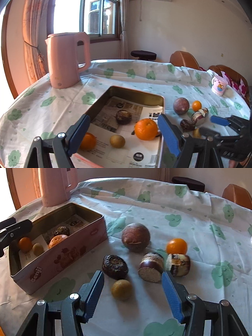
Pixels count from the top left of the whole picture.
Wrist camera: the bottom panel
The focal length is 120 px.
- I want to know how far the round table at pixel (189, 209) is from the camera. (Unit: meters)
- The round table at pixel (189, 209) sits about 0.321 m away.
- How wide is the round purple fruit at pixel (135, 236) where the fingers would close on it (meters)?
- Somewhere near 0.047 m.
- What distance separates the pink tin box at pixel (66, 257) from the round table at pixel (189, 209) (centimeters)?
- The distance is about 33.9 cm.
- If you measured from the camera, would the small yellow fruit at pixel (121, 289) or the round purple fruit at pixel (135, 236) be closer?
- The small yellow fruit, I think.
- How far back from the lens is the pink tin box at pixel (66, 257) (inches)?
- Looks like 6.7 in.
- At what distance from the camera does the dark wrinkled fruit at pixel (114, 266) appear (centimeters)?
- The dark wrinkled fruit at pixel (114, 266) sits about 15.4 cm away.
